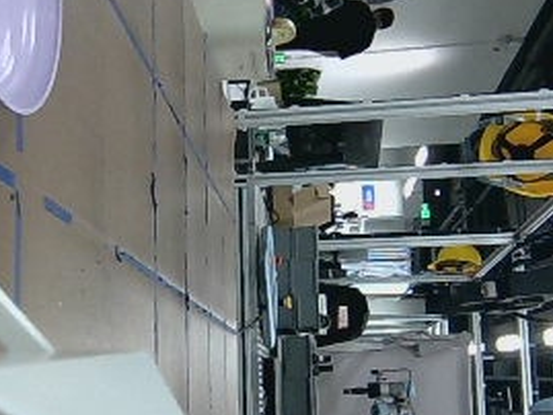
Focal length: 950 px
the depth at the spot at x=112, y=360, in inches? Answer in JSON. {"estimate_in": 7.9}
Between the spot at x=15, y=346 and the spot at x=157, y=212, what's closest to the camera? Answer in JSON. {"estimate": "spot at x=15, y=346"}
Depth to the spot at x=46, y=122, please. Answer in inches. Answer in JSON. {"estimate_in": 26.2}
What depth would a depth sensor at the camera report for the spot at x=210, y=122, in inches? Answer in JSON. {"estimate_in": 64.3}
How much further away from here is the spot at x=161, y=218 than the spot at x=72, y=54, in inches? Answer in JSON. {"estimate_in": 14.1}
